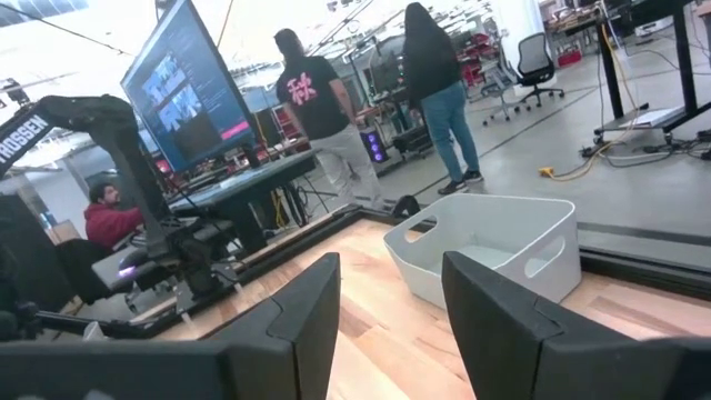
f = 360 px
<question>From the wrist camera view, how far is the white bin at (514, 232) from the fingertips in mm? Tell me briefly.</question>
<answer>It measures 375mm.</answer>
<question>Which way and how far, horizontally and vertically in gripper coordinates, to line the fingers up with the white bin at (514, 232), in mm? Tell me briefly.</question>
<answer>Go 181mm to the right and 133mm down.</answer>
